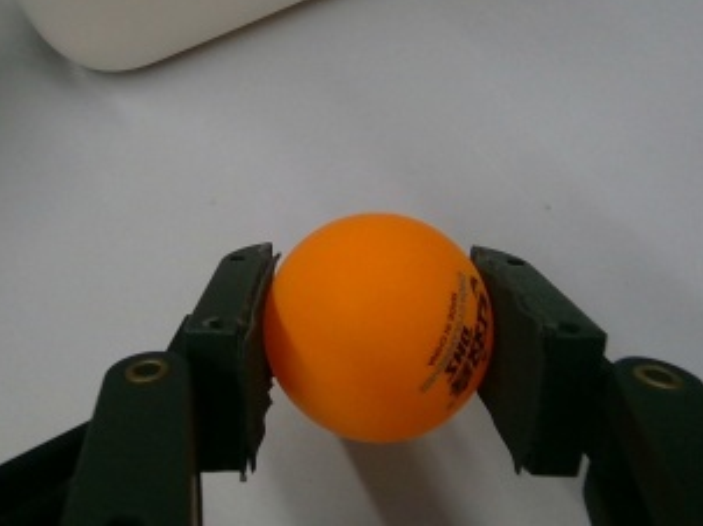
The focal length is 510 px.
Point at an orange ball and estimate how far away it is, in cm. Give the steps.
Location: (378, 320)
Opposite edges: (297, 246), (457, 406)
Apparent size = √((457 − 297)² + (406 − 246)²) = 226 px
Physical size ≈ 3.1 cm
Depth = focal length × physical size / apparent size = 510 × 3.1 / 226 = 7.0 cm
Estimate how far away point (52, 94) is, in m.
0.20
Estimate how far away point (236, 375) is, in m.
0.06
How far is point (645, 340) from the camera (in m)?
0.13
